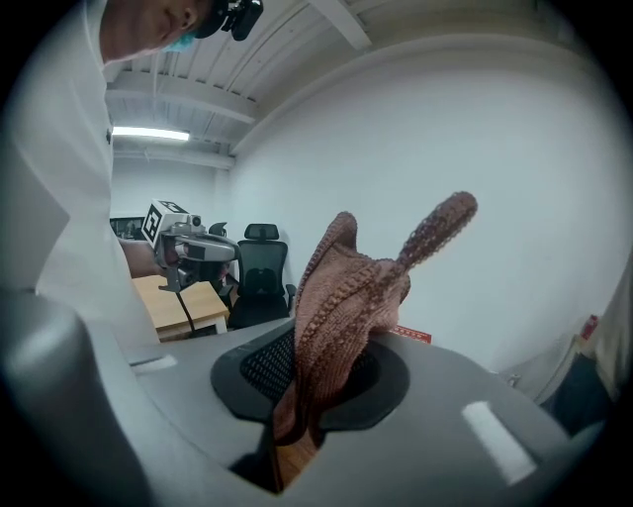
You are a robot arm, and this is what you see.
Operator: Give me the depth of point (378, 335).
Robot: 3.0 inches
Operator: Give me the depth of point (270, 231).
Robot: 52.7 inches
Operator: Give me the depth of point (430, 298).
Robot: 25.6 inches
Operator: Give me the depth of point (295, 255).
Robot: 50.8 inches
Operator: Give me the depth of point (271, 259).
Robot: 52.7 inches
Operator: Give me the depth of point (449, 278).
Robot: 23.2 inches
